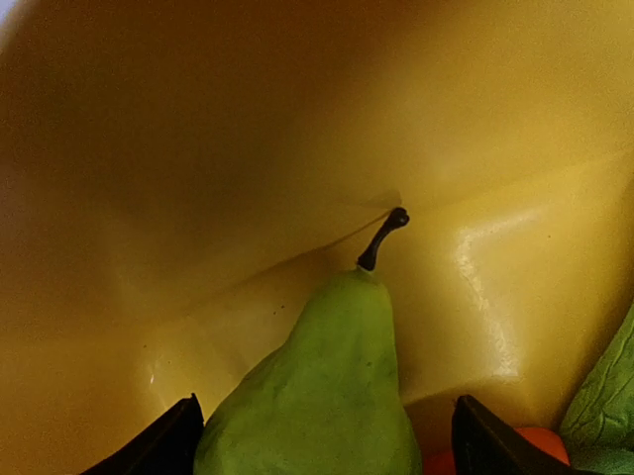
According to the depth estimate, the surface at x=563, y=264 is 10.2cm from the camera.
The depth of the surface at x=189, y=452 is 8.0cm.
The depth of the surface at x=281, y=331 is 12.9cm.
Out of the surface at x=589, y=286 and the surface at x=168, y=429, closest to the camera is the surface at x=168, y=429.
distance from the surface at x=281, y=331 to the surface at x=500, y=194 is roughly 9.7cm
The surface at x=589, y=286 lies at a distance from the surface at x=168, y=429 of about 14.8cm.
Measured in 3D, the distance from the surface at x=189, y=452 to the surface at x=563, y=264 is 14.1cm.
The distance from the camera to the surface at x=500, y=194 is 10.5cm.
